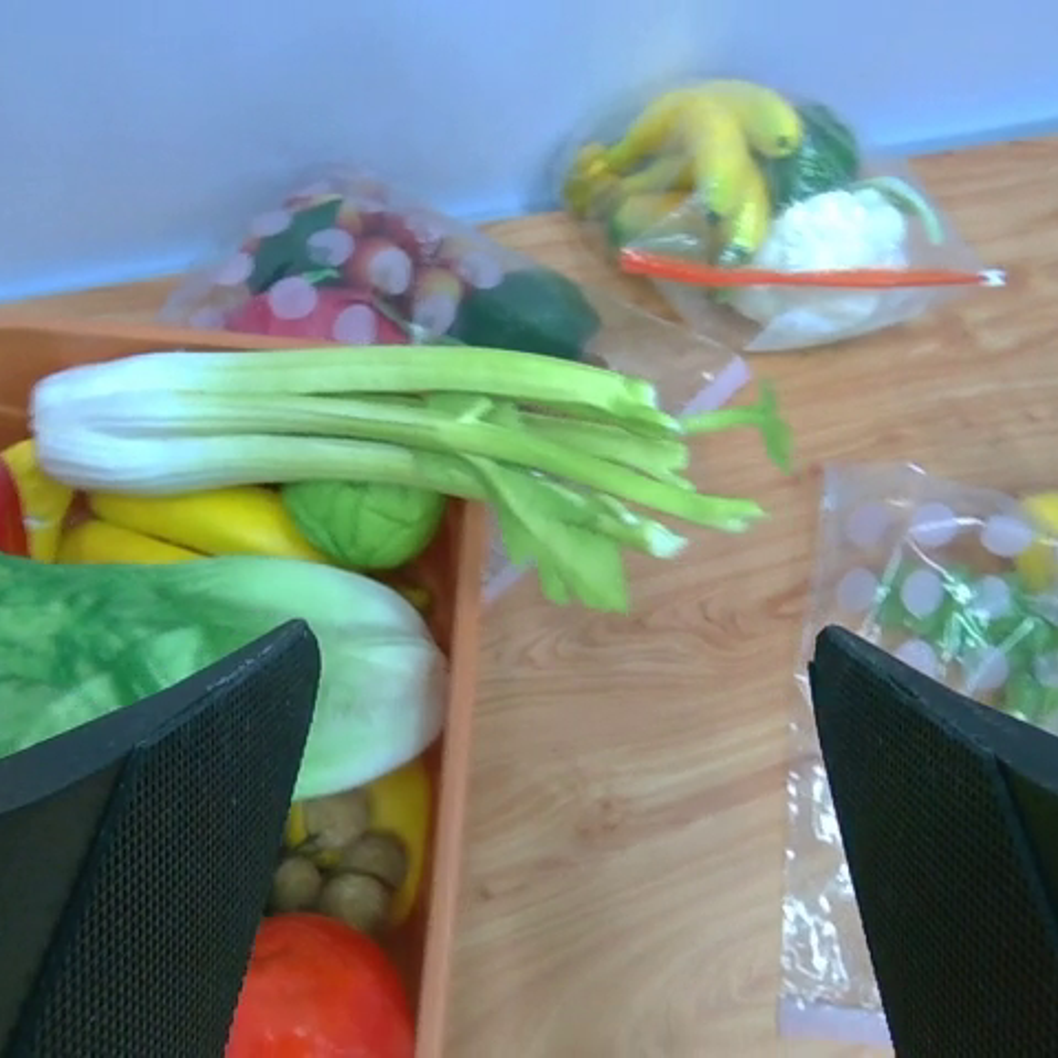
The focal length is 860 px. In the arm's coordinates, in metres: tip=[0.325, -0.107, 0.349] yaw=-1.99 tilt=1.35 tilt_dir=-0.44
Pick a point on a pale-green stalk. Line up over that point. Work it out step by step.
Pale-green stalk: pixel (355, 419)
Spot straight below the gripper: (513, 880)
Offset right in the picture ≈ -0.069 m
Offset up in the picture ≈ 0.136 m
Picture right, in the arm's axes = (cos(yaw), sin(yaw)) = (cos(-1.99), sin(-1.99)) = (-0.407, -0.913)
Picture up, in the arm's axes = (-sin(yaw), cos(yaw)) = (0.913, -0.407)
Move = offset right · picture right + offset up · picture up = -0.069 · (-0.407, -0.913) + 0.136 · (0.913, -0.407) = (0.152, 0.008) m
Goal = tip + move = (0.325, -0.107) + (0.152, 0.008) = (0.477, -0.099) m
Distance to move = √(0.152² + 0.008²) = 0.152 m
Lined up already (within 0.02 m)? 0.152 ≥ 0.02, so no
